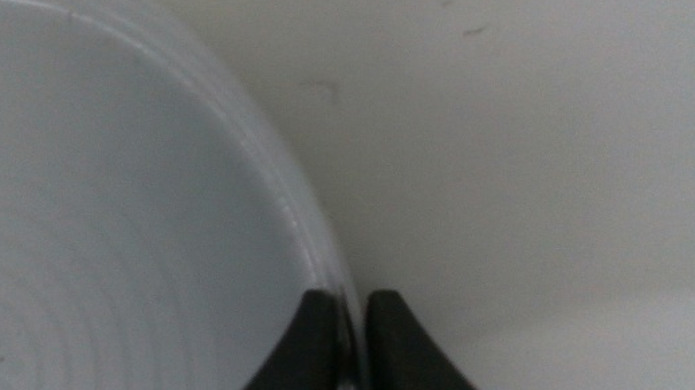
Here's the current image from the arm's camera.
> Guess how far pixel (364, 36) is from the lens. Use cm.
12.0
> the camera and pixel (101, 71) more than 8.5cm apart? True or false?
true
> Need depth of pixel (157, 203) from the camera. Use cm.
12.8
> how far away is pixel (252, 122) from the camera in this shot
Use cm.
12.4
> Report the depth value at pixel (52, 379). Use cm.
13.5
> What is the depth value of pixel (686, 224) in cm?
11.3
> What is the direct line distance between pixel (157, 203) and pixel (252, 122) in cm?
2.7
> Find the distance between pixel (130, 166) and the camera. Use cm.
12.8
